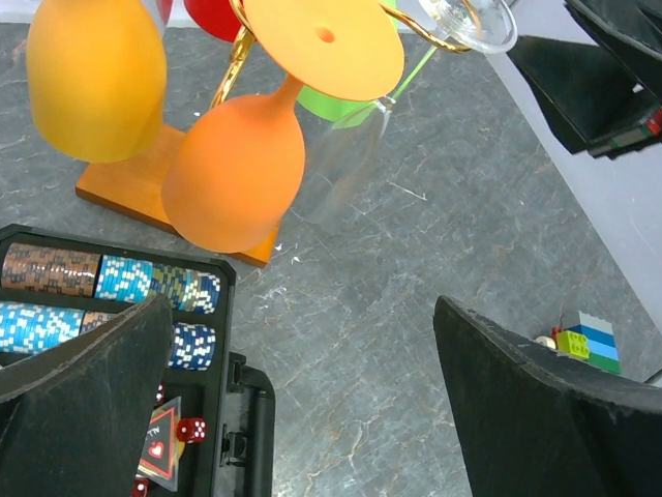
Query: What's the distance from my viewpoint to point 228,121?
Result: That's 236 mm.
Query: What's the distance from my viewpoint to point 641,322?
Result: That's 761 mm.
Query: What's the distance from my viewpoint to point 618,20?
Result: That's 224 mm.
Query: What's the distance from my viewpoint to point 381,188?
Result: That's 638 mm.
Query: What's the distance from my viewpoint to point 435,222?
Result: That's 655 mm.
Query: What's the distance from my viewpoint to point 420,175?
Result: That's 683 mm.
